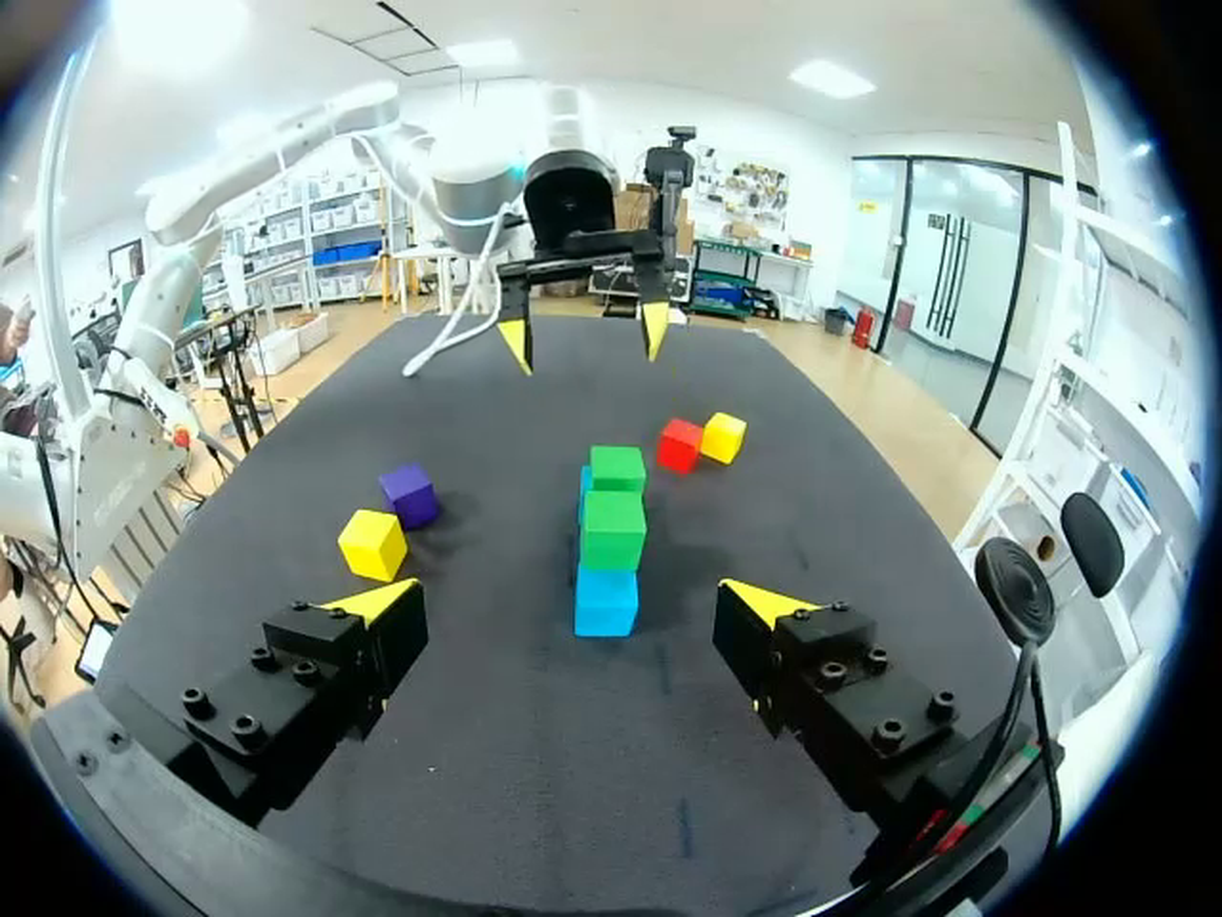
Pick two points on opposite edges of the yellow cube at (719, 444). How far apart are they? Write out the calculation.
Real size ≈ 4.2 cm
Edges: (714, 461), (729, 415)
Apparent size = √((729 − 714)² + (461 − 415)²) = 48 px
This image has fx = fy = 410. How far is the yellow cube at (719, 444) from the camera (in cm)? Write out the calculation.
Distance = focal length × real size ÷ apparent size = 410 × 4.2 ÷ 48 = 35.9 cm
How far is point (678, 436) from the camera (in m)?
0.324
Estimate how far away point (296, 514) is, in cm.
25.0
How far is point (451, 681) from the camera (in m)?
0.169
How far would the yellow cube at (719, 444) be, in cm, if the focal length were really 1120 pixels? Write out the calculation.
Distance = focal length × real size ÷ apparent size = 1120 × 4.2 ÷ 48 = 98.0 cm
